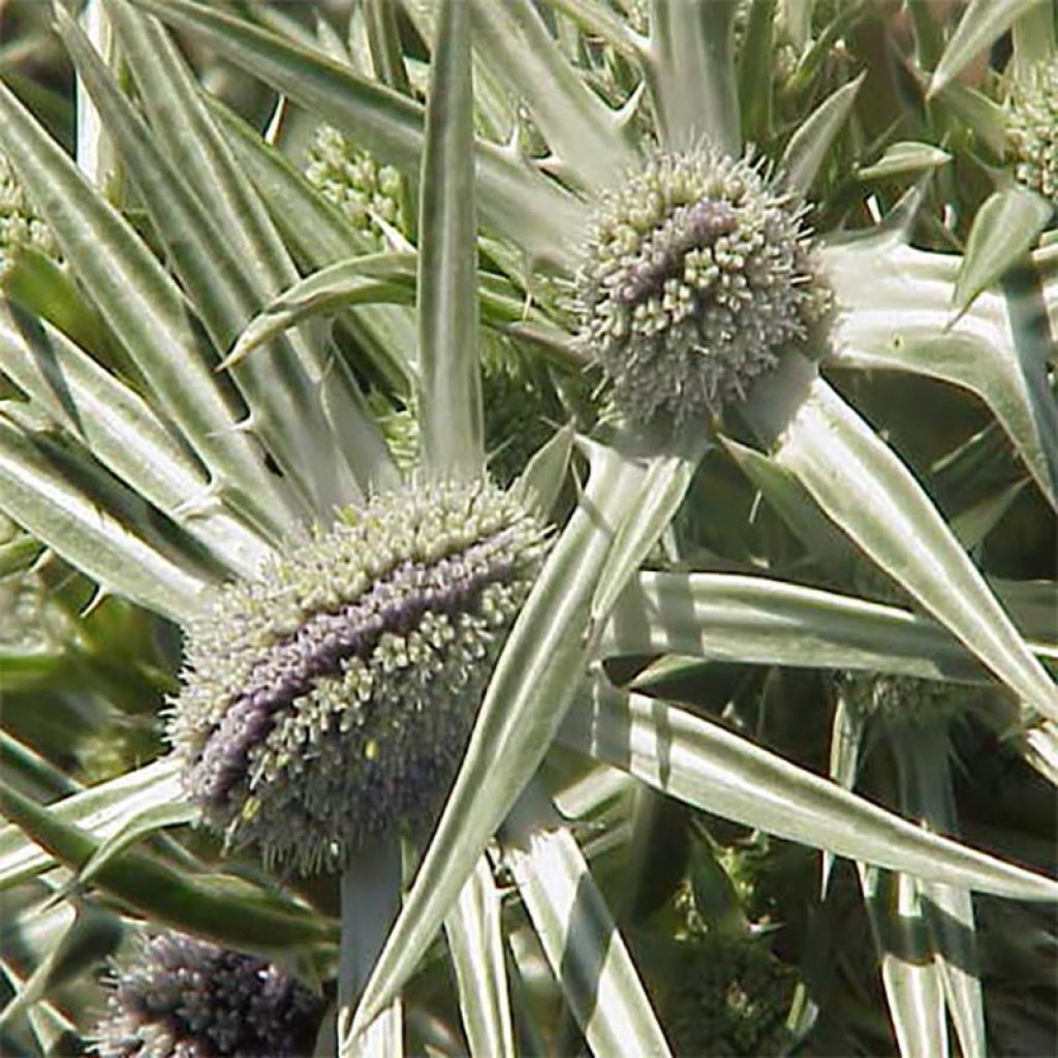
Please tell me the depth of the green leaf at (511, 721) as seen from the camera. I need it in cm. Answer: Roughly 14.9 cm
Please compute the straight-line distance between the clustered floret at (350, 672) and the green leaf at (511, 721). I need it in cm. Answer: Roughly 1.0 cm
What depth does the camera see the clustered floret at (350, 672) at? I need it in cm. Answer: Roughly 15.4 cm
